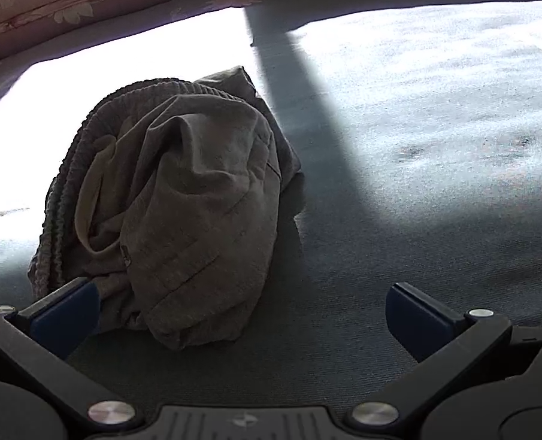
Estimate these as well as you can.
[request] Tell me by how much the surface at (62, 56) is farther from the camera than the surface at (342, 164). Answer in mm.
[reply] 493 millimetres.
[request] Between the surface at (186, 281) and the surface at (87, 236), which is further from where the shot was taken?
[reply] The surface at (87, 236).
